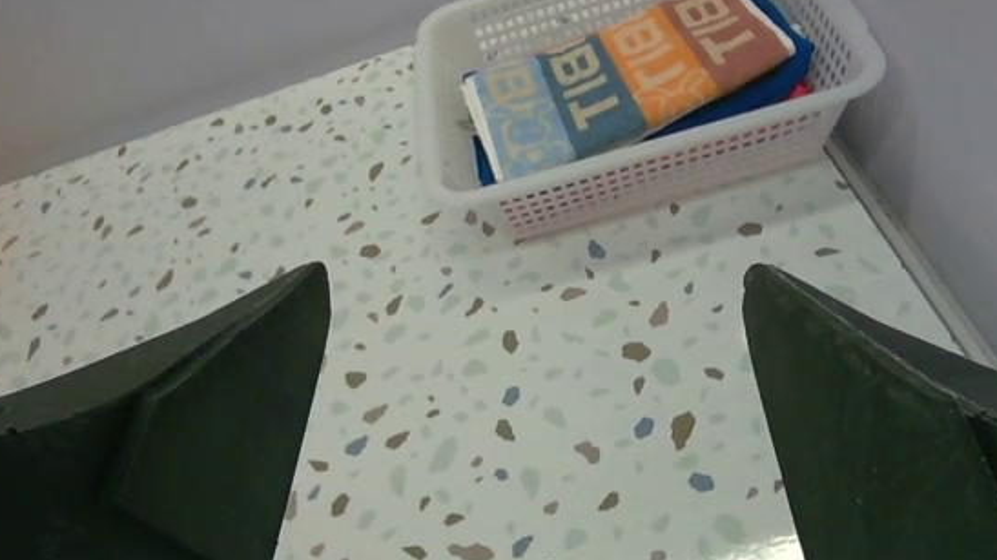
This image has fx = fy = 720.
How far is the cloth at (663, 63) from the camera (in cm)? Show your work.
Physical span ≈ 26.1 cm
Edge pixels: (480, 136), (772, 20)
Apparent span = √((772 − 480)² + (136 − 20)²) = 314 px
Distance = focal length × physical span / apparent span = 720 × 26.1 / 314 = 59.8 cm
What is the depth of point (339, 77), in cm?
84.7
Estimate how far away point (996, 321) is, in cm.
49.4
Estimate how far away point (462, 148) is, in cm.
61.4
